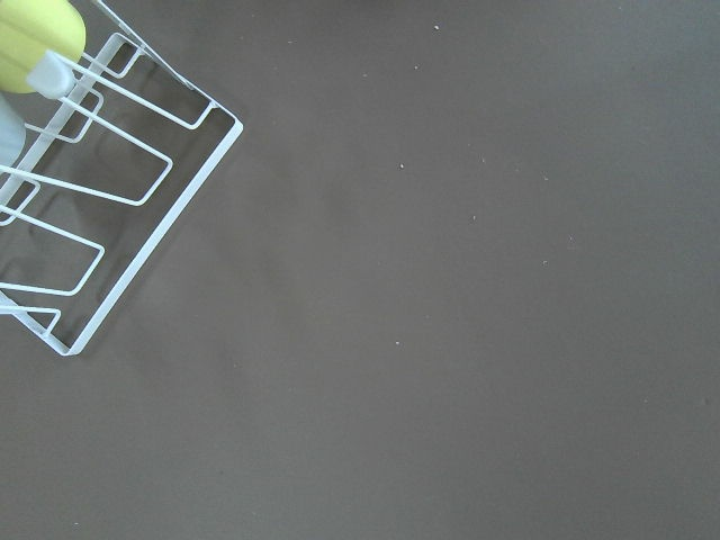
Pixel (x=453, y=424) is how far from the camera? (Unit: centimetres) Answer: 37.4
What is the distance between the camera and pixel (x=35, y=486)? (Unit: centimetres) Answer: 40.6
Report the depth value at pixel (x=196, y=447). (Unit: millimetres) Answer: 394
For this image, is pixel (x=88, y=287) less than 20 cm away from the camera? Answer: no
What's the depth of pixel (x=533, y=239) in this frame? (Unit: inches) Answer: 14.9
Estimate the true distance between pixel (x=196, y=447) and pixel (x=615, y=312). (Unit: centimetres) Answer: 32.2
